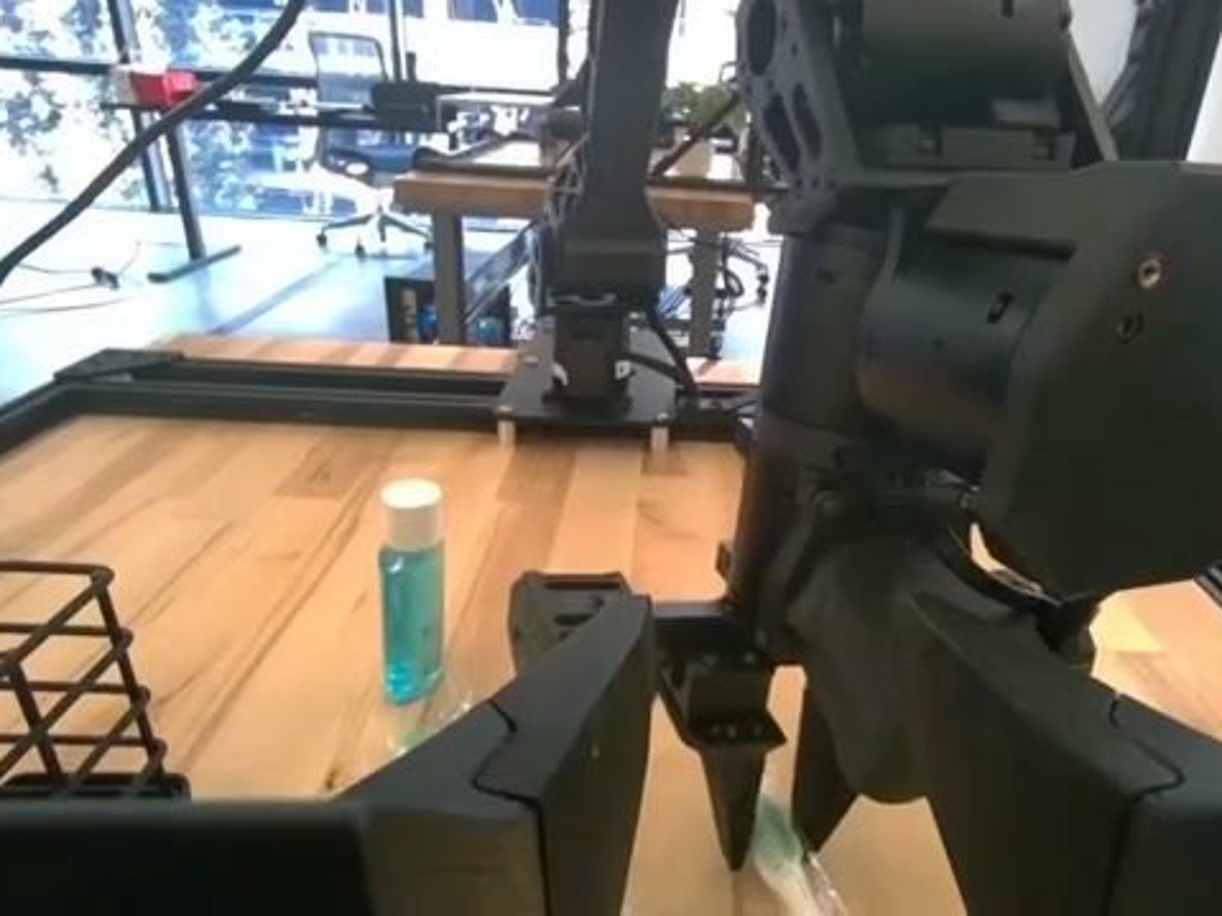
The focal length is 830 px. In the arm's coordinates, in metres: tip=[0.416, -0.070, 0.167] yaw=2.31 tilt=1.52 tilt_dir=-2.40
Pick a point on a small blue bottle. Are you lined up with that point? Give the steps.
Small blue bottle: pixel (409, 557)
Spot straight below the gripper: below the picture
Offset right in the picture ≈ -0.117 m
Offset up in the picture ≈ 0.183 m
Picture right, in the arm's axes = (cos(yaw), sin(yaw)) = (cos(2.31), sin(2.31)) = (-0.674, 0.739)
Picture up, in the arm's axes = (-sin(yaw), cos(yaw)) = (-0.739, -0.674)
Move = offset right * picture right + offset up * picture up = -0.117 * (-0.674, 0.739) + 0.183 * (-0.739, -0.674) = (-0.056, -0.210) m
Goal = tip + move = (0.416, -0.070) + (-0.056, -0.210) = (0.360, -0.280) m
Length of the move = sqrt((-0.056)^2 + (-0.210)^2) = 0.217 m
Lined up (within 0.02 m)? 0.217 >= 0.02, so no
